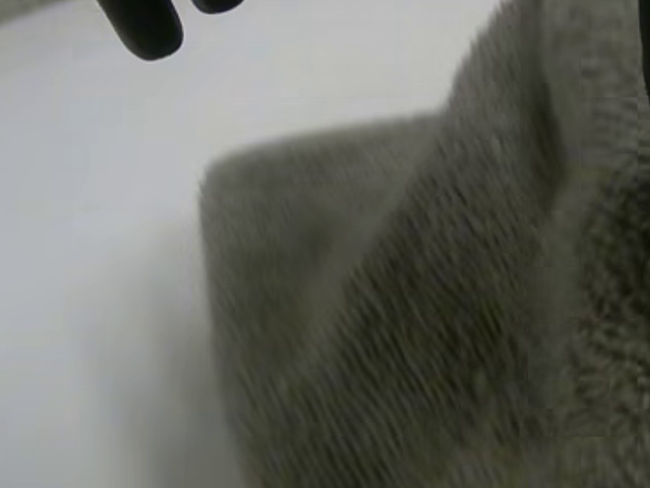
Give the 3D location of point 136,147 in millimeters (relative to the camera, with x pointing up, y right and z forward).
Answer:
(53, -101, 387)

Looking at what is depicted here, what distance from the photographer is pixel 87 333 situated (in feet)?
0.878

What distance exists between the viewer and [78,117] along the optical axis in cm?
43.6

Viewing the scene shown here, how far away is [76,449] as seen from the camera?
0.739ft

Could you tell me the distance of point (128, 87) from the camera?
0.460 meters

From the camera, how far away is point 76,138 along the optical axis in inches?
16.28

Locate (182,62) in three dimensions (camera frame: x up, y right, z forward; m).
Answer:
(0.123, -0.095, 0.476)

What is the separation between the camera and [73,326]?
27.3 centimetres

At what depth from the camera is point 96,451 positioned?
0.223 metres

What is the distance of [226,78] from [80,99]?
0.315 feet

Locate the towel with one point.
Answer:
[553,377]

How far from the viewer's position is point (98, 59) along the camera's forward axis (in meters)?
0.514
